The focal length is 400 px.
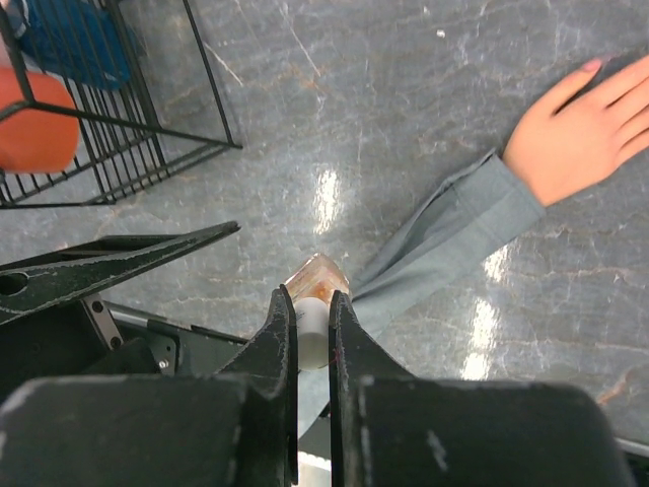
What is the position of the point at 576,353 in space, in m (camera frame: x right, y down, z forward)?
(0.243, 0.104, 0.376)

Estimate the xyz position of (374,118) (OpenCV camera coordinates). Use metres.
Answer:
(0.053, -0.127, 0.400)

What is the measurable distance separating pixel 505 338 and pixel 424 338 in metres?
0.08

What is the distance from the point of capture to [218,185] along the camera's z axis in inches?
18.11

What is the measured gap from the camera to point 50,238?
1.793 ft

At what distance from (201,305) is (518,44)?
0.44m

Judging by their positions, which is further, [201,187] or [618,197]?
[201,187]

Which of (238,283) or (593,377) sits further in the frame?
(238,283)

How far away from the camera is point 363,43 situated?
15.46 inches

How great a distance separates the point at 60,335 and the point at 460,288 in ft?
1.11

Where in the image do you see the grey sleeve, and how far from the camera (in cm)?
(446, 244), 34.8 cm

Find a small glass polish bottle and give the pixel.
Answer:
[316, 279]

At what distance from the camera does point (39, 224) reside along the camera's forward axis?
0.55 meters

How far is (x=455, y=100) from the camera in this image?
376 mm

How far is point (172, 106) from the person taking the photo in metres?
0.46

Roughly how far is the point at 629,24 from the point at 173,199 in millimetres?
480

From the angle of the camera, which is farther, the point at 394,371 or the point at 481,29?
the point at 481,29

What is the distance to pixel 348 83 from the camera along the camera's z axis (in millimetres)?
403

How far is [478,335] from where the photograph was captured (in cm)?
40.0
